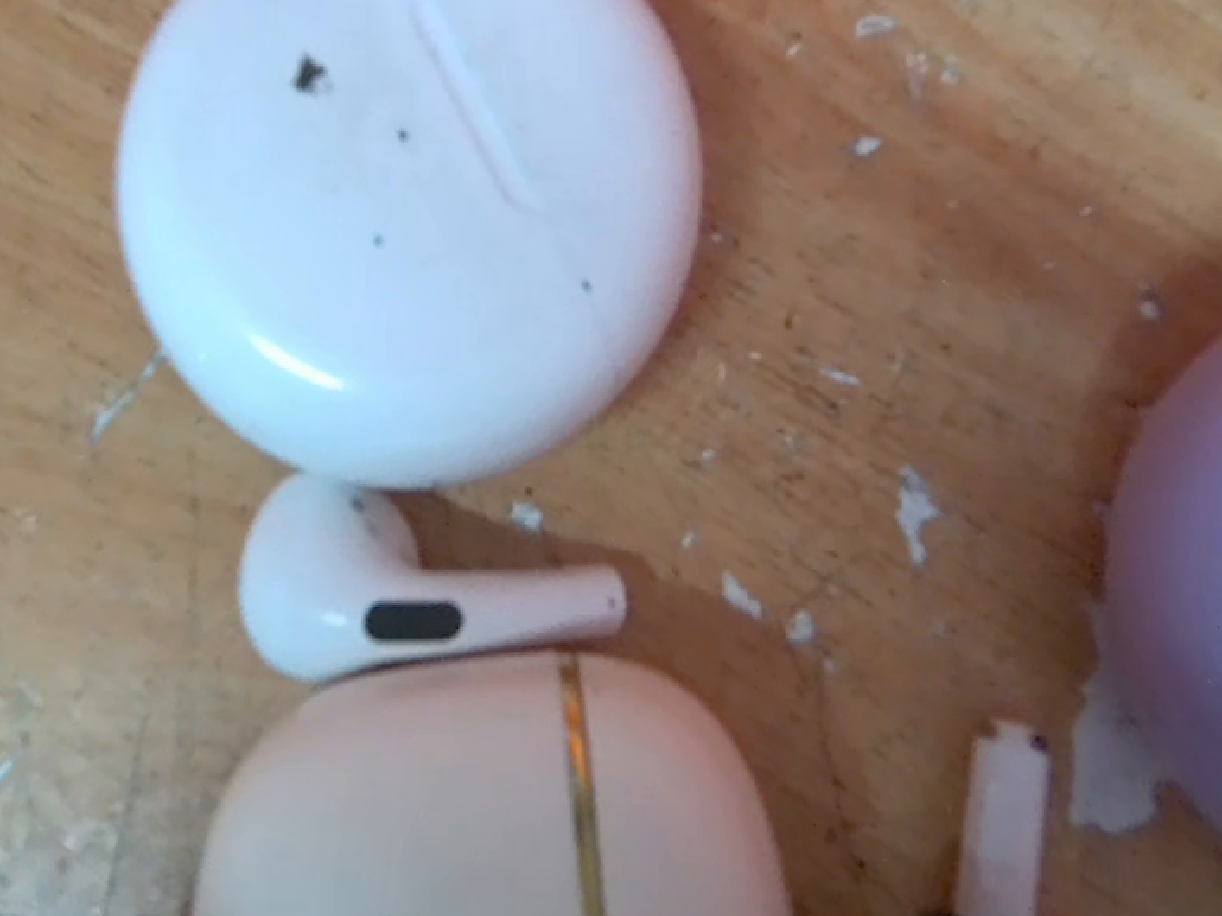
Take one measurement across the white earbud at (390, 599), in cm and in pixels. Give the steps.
True size ≈ 2.7 cm
Endpoints: (243, 561), (556, 642)
Apparent size = sqrt((556 - 243)^2 + (642 - 561)^2) = 323 px
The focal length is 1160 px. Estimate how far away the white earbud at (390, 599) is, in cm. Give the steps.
Distance = focal length * true size / apparent size = 1160 * 2.7 / 323 = 9.7 cm
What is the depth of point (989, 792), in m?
0.102
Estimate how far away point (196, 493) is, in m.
0.107
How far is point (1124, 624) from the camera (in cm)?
9.9
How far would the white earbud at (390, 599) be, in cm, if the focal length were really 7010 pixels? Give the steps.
Distance = focal length * true size / apparent size = 7010 * 2.7 / 323 = 58.6 cm
